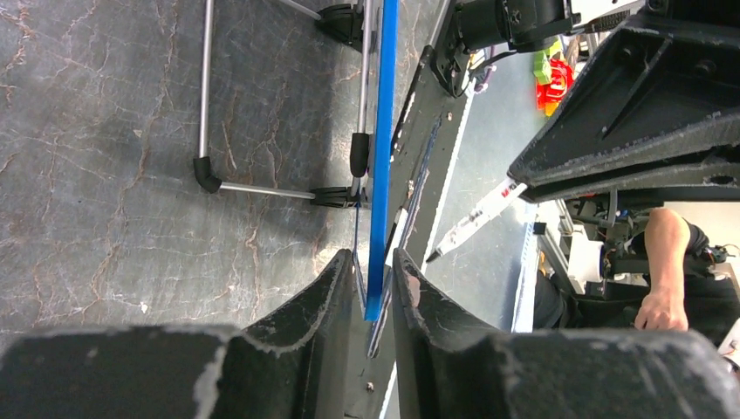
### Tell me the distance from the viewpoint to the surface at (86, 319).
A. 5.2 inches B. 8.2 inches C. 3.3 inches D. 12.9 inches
B

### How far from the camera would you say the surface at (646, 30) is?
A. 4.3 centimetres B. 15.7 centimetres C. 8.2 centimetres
B

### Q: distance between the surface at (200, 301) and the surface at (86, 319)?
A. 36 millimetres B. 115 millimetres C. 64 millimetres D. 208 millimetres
C

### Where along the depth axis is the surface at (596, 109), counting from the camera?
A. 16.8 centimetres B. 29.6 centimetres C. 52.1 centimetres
A

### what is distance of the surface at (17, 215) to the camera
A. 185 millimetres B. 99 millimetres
A

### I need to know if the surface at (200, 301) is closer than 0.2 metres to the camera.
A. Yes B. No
B

